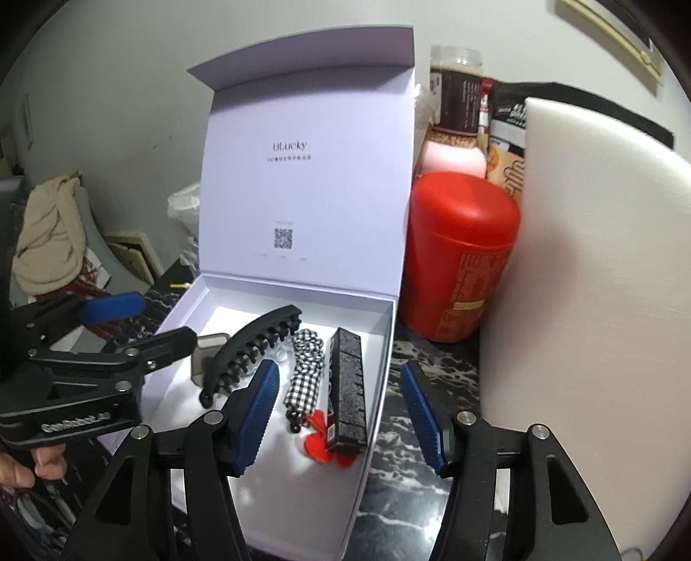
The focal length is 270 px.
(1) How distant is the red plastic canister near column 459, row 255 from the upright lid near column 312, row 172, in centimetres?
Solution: About 14.5 centimetres, straight-line.
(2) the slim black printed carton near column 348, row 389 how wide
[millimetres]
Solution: 29 millimetres or so.
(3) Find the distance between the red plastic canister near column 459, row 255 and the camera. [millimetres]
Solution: About 186 millimetres from the camera.
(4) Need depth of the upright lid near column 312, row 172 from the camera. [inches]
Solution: It's about 8.7 inches away.
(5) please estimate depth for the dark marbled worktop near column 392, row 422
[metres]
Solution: Roughly 0.212 metres from the viewpoint.
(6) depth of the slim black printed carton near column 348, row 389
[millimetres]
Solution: Looks like 197 millimetres.
